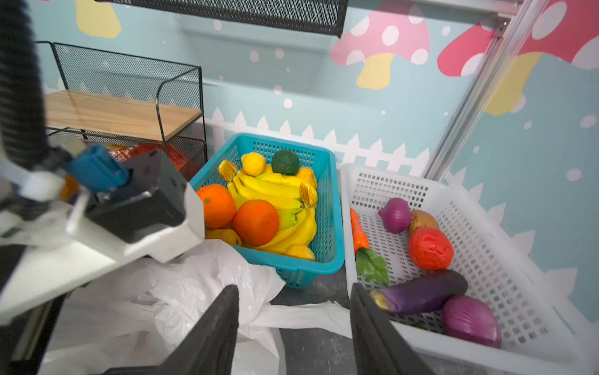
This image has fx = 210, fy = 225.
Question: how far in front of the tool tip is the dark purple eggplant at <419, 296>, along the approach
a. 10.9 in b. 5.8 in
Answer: b

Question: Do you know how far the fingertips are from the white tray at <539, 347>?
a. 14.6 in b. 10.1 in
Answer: a

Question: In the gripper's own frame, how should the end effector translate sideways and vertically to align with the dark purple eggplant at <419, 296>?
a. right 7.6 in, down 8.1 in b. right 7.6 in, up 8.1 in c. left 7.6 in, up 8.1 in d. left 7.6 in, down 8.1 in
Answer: a

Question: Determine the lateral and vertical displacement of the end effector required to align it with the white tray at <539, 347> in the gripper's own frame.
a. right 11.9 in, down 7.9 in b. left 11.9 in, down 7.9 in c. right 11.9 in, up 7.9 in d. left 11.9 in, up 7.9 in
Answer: a

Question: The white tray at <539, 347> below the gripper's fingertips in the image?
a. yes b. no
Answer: a

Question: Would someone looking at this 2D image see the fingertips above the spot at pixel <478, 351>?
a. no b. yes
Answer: b

